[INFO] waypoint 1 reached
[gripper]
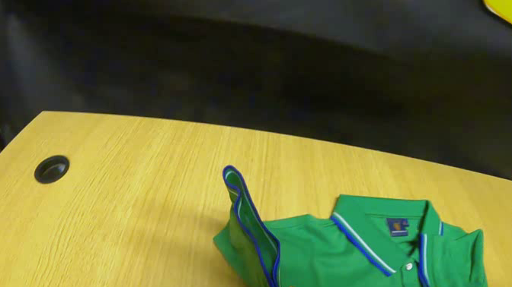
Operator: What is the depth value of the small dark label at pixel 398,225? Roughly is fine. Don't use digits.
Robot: Two hundred twenty millimetres.
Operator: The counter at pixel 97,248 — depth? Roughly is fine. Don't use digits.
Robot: One hundred seventy-six millimetres.
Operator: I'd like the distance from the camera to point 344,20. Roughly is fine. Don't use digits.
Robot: Two hundred twenty-six millimetres.
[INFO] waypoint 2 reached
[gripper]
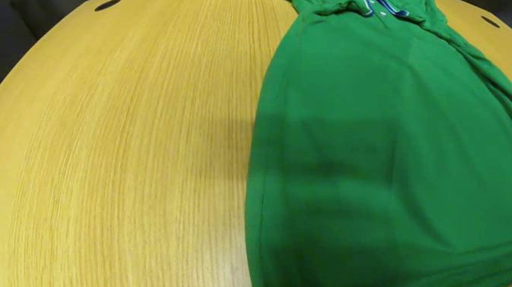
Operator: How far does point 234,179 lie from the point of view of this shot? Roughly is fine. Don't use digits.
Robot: One hundred forty-four millimetres.
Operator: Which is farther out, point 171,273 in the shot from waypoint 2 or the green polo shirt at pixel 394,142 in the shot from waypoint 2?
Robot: The green polo shirt at pixel 394,142 in the shot from waypoint 2.
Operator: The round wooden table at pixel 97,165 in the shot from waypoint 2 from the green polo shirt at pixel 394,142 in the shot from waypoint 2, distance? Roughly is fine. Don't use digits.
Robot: Two hundred seventeen millimetres.
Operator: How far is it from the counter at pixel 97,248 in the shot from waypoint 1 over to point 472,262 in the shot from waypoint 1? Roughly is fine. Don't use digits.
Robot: Four hundred twenty-three millimetres.
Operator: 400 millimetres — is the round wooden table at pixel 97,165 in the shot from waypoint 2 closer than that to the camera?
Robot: Yep.
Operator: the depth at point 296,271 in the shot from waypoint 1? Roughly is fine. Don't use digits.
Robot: One hundred sixty-nine millimetres.
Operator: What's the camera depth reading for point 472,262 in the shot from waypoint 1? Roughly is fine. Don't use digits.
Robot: One hundred sixty-nine millimetres.
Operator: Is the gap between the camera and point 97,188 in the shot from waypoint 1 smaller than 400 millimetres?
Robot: Yep.
